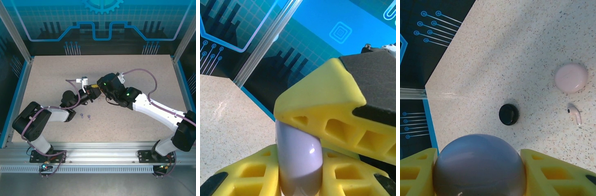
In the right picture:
1. How wide is the black round case at (509, 114) where the fingers would close on it in centimeters?
~4.6 centimetres
2. Which is closer to where the photo was taken from, the round lilac charging case at (479, 165) or the pale pink earbud at (575, 114)?
the round lilac charging case
3. If I drew a straight line from the pale pink round case at (571, 78) to the round lilac charging case at (479, 165), how long would it be in centimeters?
~24.1 centimetres
